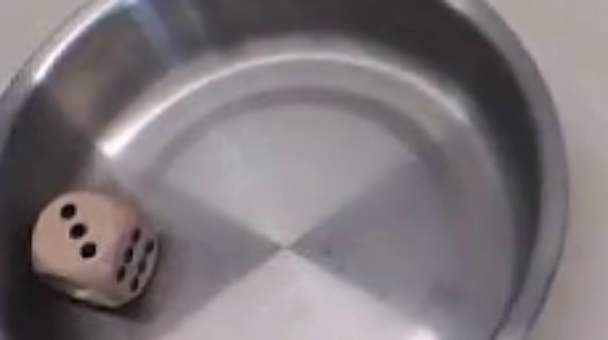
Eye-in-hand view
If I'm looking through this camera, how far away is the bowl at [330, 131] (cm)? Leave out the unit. 42.5
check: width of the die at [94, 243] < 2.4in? Yes.
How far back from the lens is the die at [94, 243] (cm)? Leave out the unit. 39.4
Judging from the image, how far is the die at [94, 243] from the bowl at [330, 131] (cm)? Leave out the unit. 8.6
